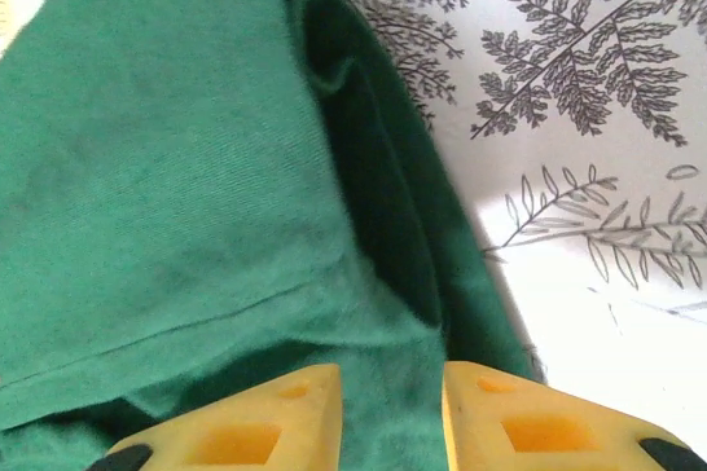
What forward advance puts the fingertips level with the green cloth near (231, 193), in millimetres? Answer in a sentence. The green cloth near (231, 193) lies ahead of the gripper tips, along the gripper axis, by 37 millimetres.
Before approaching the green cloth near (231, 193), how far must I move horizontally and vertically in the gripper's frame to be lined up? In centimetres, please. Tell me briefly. It's 3.7 centimetres left and 2.2 centimetres up.
